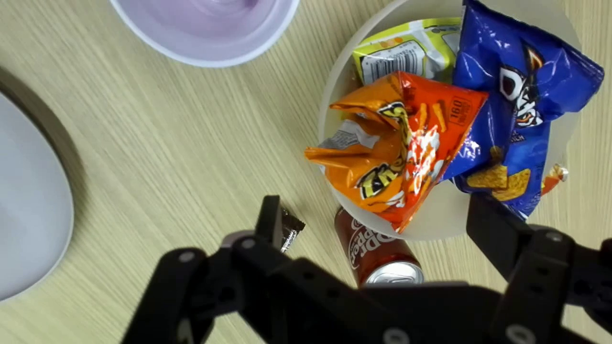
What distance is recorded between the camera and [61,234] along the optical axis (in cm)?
33.1

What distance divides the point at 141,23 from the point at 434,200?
265mm

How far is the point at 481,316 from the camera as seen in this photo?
85 millimetres

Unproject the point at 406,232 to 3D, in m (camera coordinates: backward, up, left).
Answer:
(-0.295, -0.051, -0.083)

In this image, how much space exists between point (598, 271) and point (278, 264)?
0.328 ft

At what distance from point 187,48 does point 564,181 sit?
0.42 metres

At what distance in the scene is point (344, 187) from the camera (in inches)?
8.92

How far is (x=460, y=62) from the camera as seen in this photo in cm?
21.0

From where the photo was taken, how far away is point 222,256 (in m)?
0.12

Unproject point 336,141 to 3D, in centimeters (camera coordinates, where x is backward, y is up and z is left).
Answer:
(-23.7, 2.1, -1.9)

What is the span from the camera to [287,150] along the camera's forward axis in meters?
0.33

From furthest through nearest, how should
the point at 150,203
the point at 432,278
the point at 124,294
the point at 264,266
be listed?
the point at 432,278, the point at 124,294, the point at 150,203, the point at 264,266

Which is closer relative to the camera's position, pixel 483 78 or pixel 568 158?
pixel 483 78

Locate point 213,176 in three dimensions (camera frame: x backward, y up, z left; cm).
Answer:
(-33.4, -0.4, 9.0)

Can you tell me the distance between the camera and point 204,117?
0.31 m

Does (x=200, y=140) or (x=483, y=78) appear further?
(x=200, y=140)

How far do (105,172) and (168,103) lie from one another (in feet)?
0.29

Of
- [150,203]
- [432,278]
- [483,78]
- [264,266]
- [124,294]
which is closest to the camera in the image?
[264,266]

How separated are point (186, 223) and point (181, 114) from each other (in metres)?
0.11

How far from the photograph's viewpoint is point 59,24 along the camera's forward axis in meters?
0.26

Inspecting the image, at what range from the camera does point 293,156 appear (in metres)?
0.34

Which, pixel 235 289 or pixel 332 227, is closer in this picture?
pixel 235 289

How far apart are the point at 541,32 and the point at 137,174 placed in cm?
32.1
